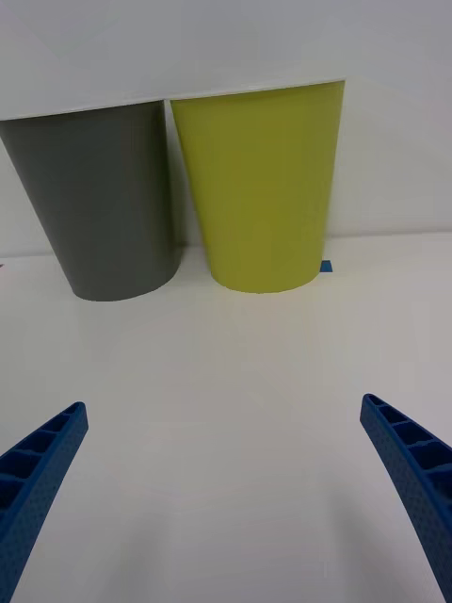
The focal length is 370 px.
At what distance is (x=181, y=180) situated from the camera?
57.5 cm

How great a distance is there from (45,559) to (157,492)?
0.075m

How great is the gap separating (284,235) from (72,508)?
0.334 m

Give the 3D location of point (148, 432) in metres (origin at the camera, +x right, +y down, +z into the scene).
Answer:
(-0.060, 0.104, 0.298)

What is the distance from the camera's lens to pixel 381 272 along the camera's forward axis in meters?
0.492

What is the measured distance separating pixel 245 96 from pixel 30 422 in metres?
0.350

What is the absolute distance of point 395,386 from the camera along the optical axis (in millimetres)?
316

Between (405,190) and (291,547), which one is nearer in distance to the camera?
(291,547)

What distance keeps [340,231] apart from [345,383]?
1.145ft

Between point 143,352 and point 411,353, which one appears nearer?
point 411,353

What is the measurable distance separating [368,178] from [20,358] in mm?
527

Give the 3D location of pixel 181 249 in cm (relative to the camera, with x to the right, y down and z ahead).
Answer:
(-7.0, -9.4, 63.5)

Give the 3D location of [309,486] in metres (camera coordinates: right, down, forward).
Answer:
(0.058, 0.122, 0.247)

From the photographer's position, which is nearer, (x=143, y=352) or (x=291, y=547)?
(x=291, y=547)

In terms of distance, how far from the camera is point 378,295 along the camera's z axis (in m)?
0.446

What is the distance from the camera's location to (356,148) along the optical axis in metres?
0.530

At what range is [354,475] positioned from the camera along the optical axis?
0.250 m

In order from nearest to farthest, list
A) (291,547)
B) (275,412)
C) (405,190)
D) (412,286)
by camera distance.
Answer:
(291,547) → (275,412) → (412,286) → (405,190)

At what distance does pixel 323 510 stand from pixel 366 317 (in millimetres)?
230

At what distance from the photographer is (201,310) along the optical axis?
1.493 feet

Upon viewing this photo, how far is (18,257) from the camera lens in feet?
2.232

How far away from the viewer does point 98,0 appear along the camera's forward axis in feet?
1.537

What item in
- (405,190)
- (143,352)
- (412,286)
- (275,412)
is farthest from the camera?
(405,190)
